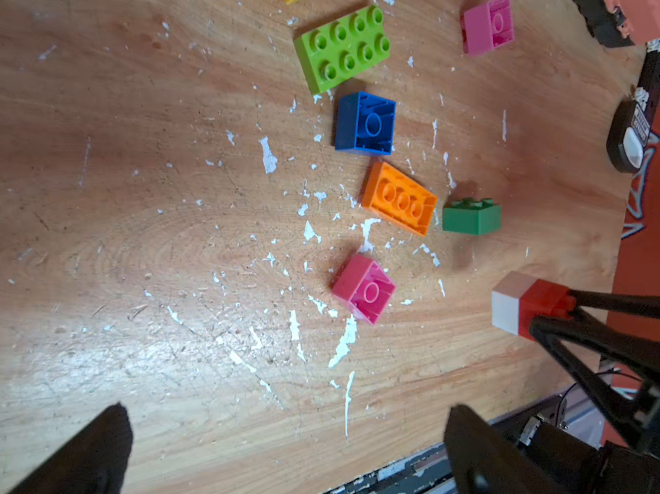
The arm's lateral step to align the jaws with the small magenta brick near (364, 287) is 5.2 cm to the right.
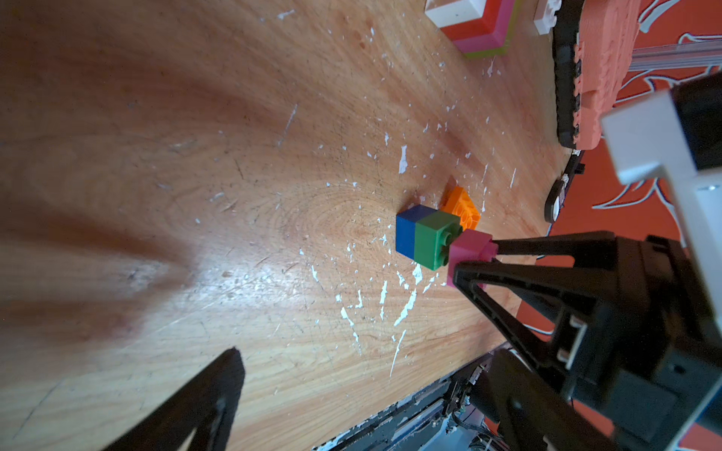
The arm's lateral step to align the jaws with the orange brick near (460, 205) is 9.2 cm to the right.
